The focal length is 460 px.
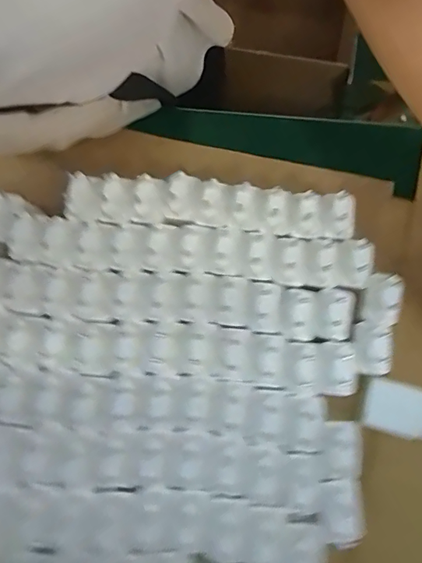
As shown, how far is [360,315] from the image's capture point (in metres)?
0.37

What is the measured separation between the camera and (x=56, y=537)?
1.207 ft

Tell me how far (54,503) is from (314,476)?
7.26 inches

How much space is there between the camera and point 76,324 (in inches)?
15.54

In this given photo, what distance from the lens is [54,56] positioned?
23.2 cm

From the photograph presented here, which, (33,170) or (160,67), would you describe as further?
(33,170)

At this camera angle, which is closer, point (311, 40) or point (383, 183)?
point (383, 183)

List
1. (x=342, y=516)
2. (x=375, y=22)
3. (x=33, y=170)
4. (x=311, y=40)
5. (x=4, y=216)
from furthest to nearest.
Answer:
(x=311, y=40) → (x=33, y=170) → (x=4, y=216) → (x=342, y=516) → (x=375, y=22)

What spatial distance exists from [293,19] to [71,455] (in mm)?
1106

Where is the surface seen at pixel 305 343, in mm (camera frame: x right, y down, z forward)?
(77, 48, 376)

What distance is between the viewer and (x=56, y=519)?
0.37m

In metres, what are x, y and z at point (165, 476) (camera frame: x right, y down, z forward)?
(-0.029, 0.134, 0.359)

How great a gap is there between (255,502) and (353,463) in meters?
0.08

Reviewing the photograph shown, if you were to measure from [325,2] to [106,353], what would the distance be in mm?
1032

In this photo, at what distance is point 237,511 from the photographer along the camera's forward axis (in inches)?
14.34

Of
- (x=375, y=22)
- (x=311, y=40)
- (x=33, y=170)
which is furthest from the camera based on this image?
(x=311, y=40)

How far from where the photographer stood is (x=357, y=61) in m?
0.68

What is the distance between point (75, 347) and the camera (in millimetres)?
383

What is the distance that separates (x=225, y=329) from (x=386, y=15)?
0.26 meters

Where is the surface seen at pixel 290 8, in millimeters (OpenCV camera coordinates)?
(201, -695, 1078)

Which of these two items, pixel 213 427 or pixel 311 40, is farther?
pixel 311 40

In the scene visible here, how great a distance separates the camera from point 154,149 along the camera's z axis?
459 mm

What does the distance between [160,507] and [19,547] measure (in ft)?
0.31
